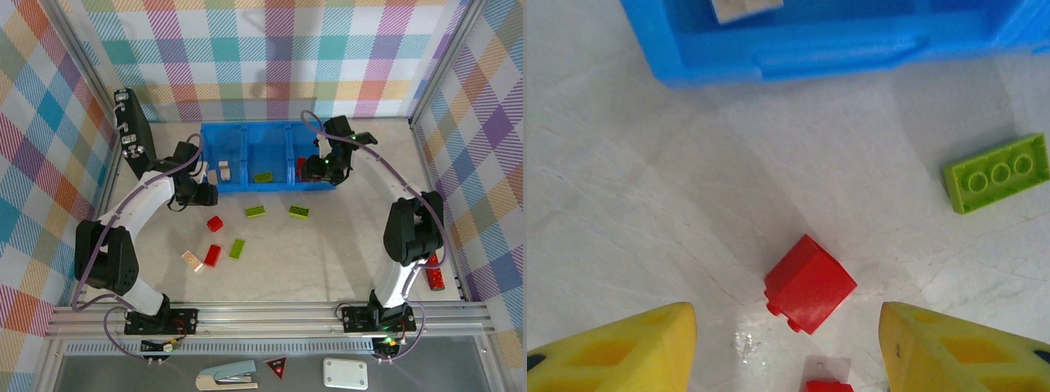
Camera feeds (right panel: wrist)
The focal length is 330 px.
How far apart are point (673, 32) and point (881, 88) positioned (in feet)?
0.417

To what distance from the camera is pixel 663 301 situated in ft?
0.632

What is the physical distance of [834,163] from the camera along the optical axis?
19.5 cm

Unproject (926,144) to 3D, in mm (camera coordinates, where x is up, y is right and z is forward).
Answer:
(32, 86, 203)

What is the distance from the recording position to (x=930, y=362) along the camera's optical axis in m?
0.062

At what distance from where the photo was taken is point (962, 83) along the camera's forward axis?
7.86 inches

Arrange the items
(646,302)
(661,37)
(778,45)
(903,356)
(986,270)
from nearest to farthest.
(903,356) → (661,37) → (778,45) → (646,302) → (986,270)

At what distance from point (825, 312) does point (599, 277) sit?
5.11 inches

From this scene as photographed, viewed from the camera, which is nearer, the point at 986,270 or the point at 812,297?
the point at 812,297

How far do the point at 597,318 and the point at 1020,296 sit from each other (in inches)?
11.15

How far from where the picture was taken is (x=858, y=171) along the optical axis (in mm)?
198

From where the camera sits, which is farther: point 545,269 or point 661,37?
point 545,269

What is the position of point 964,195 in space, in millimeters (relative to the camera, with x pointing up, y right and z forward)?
(0, 111, 204)

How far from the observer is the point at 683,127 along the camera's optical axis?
7.02 inches

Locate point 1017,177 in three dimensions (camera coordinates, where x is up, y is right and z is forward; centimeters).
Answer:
(1.1, 14.6, 20.6)

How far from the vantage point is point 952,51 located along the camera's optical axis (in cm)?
14.2

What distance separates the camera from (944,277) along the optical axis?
0.221 metres

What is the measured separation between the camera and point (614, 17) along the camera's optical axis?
0.539ft

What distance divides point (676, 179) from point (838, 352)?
0.506 ft

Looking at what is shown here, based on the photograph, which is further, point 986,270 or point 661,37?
point 986,270

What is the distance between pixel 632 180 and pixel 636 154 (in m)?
0.015

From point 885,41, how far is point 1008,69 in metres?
0.122

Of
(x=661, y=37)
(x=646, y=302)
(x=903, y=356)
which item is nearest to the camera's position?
(x=903, y=356)
